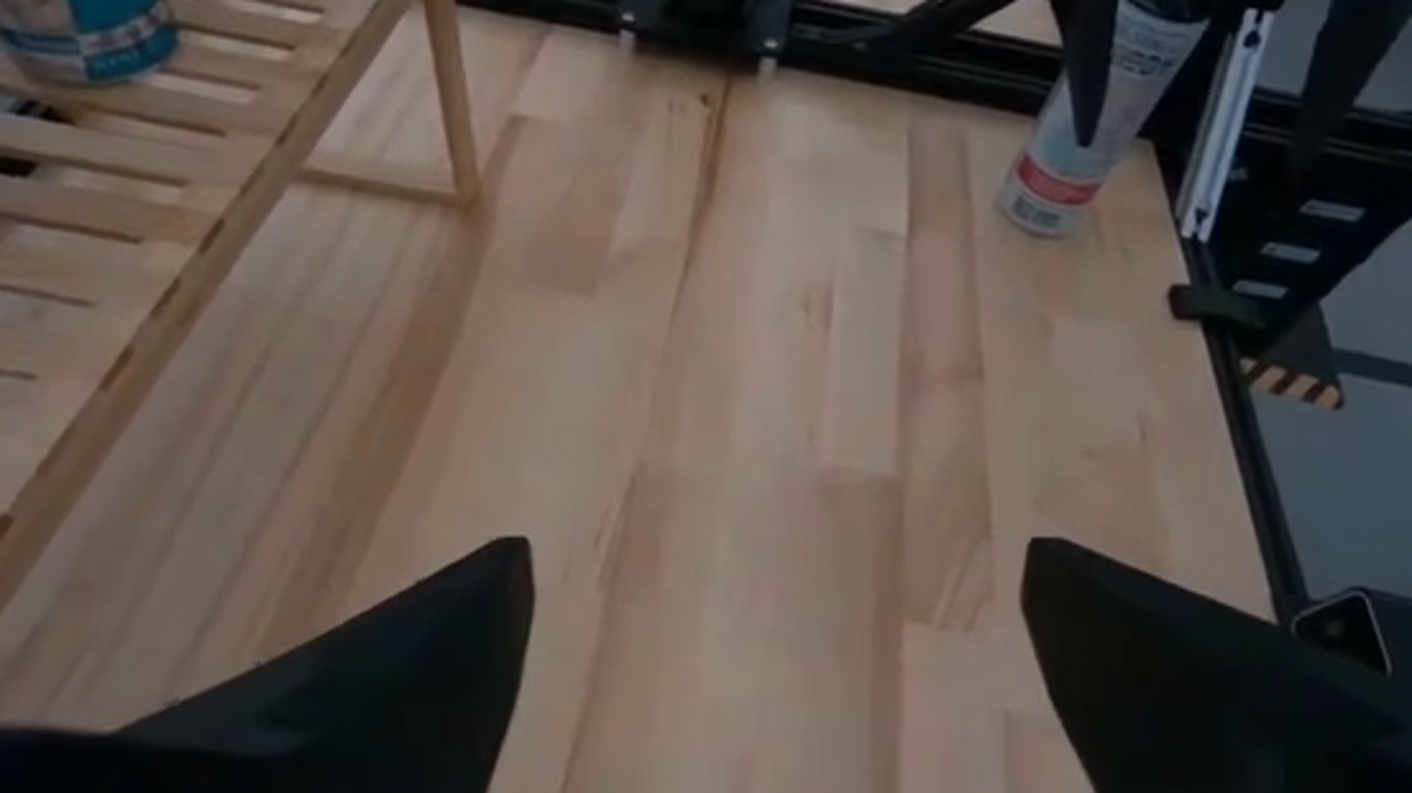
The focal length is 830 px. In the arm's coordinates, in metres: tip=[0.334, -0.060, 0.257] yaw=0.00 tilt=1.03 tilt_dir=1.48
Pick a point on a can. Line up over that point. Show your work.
Can: at (83, 21)
Where the gripper would land: below the image
Error right in the image ≈ -0.210 m
Error up in the image ≈ 0.217 m
Image right, in the arm's axes = (cos(yaw), sin(yaw)) = (cos(0.00), sin(0.00)) = (1.000, 0.000)
Image up, in the arm's axes = (-sin(yaw), cos(yaw)) = (0.000, 1.000)
Move = error right × image right + error up × image up = -0.210 × (1.000, 0.000) + 0.217 × (0.000, 1.000) = (-0.210, 0.217) m
New position = tip + move = (0.334, -0.060) + (-0.210, 0.217) = (0.124, 0.157) m
Length of the move = √((-0.210)² + 0.217²) = 0.302 m
Already lined up (within 0.02 m)? 0.302 ≥ 0.02, so no
